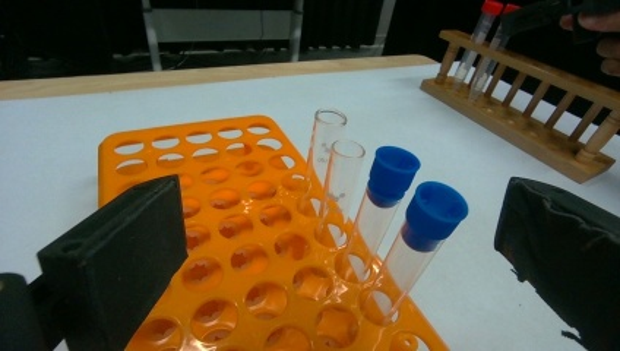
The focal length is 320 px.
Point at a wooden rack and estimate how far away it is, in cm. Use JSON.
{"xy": [575, 157], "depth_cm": 34.5}
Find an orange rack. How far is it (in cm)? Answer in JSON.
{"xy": [256, 296], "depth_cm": 14.4}
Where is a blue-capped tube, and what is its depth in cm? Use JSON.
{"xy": [437, 209], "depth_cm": 9.7}
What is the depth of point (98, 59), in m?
1.426
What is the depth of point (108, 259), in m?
0.059
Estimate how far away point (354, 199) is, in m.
0.270
